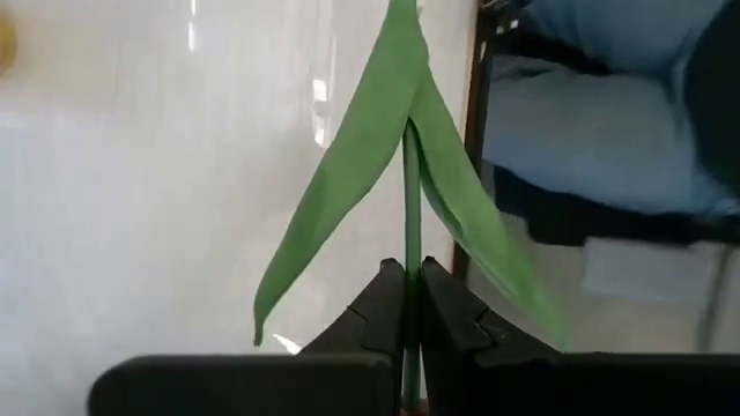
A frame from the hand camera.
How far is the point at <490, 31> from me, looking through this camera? That's 34.2 cm.
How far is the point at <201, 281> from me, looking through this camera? That's 32.9 cm.
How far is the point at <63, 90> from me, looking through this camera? That's 28.2 cm.
